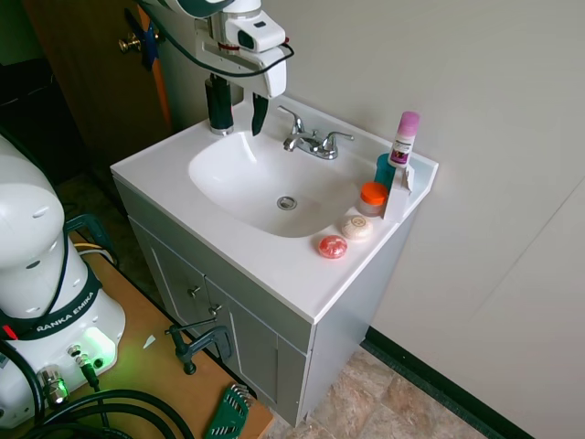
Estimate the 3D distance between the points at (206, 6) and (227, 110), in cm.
26.0
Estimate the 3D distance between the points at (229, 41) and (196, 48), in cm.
12.6
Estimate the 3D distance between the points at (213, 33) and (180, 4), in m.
0.108
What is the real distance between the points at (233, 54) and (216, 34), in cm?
4.6
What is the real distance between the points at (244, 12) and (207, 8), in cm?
8.4
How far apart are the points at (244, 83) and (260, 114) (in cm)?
6.4
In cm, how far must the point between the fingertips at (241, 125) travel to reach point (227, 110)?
4.4
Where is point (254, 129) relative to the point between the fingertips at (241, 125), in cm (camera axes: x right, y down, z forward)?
3.0, 1.7, -3.9
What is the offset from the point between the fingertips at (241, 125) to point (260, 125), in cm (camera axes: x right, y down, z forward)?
4.1, 0.9, -3.3
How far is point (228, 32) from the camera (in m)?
0.554
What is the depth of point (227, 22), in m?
0.545
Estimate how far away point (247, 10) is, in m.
0.542
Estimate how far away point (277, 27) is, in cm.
56.1
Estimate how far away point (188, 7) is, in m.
0.467
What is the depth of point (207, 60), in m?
0.654
